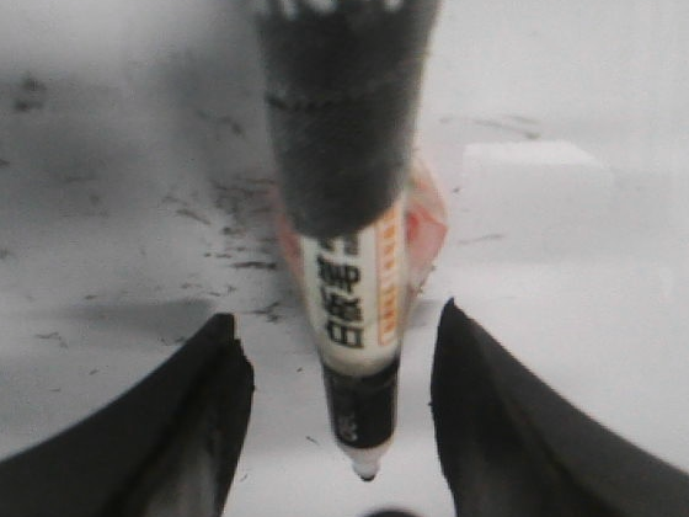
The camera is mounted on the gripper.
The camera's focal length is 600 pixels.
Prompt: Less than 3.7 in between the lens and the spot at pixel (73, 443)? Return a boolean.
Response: True

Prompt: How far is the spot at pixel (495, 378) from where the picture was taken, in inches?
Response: Approximately 3.5 in.

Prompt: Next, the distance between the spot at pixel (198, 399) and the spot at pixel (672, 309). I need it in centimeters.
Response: Approximately 11.0 cm.

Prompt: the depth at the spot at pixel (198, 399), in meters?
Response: Approximately 0.081 m.

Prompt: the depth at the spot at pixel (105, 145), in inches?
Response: Approximately 3.9 in.

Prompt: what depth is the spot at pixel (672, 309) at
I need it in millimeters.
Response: Approximately 139 mm.

